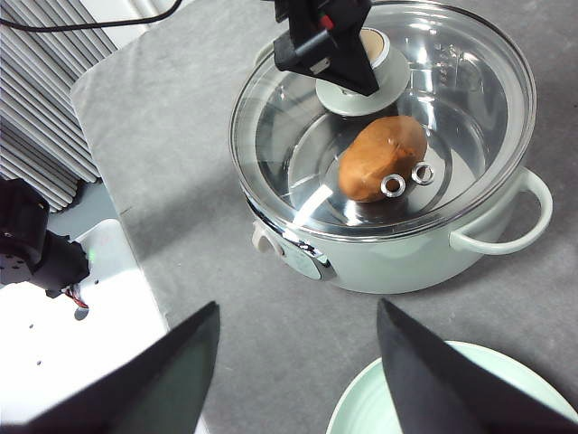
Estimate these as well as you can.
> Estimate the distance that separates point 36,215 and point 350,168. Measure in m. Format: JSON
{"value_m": 0.335}
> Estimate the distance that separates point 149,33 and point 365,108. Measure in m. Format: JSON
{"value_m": 0.568}
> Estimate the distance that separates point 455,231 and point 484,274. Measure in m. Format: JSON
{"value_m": 0.127}
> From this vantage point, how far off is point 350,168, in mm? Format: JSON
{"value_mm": 358}
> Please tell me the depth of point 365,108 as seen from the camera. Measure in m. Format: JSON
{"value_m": 0.296}
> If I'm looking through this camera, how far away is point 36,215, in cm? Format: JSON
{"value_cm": 43.5}
